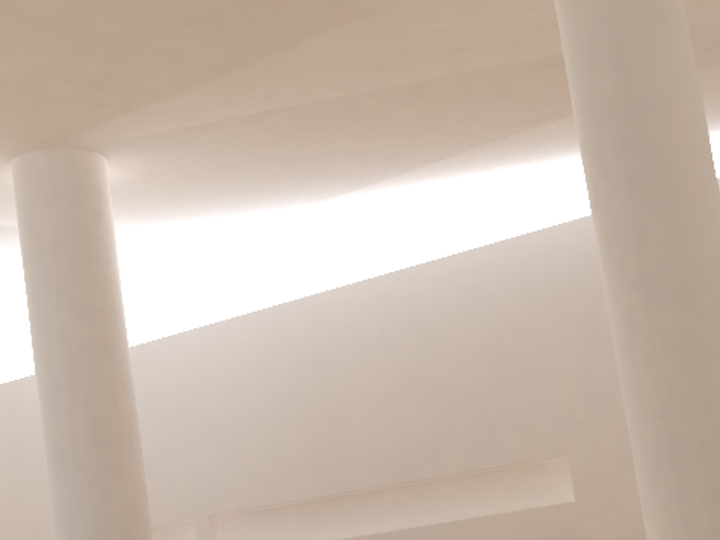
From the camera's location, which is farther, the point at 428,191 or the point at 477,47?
the point at 428,191

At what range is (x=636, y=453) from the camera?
13.8ft

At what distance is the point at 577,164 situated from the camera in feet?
24.6

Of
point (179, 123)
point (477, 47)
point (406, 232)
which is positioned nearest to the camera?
point (477, 47)

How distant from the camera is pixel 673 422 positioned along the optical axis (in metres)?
4.07

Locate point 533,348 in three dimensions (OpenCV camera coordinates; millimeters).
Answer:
(971, 439, 7471)

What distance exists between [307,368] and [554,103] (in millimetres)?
2294

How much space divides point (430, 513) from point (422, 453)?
1.32ft

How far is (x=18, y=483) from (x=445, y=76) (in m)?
3.86

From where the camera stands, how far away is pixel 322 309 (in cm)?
783

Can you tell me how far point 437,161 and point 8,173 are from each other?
2117 mm

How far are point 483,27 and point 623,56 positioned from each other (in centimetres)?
117

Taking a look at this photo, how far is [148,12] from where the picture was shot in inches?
197

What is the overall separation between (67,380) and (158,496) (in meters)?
1.99

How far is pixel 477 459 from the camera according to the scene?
7428 mm

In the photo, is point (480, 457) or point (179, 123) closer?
point (179, 123)

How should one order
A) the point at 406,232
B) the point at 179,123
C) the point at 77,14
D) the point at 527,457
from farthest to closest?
the point at 406,232 > the point at 527,457 > the point at 179,123 > the point at 77,14

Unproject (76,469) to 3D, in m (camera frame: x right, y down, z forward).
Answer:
(-1.24, 0.88, 5.96)

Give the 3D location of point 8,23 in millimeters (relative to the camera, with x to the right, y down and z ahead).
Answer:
(-1245, -871, 5013)

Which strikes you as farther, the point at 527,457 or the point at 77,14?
the point at 527,457

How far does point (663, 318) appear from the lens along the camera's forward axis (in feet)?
13.6

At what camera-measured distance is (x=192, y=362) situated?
7.97 meters

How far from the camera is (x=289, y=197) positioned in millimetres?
7390
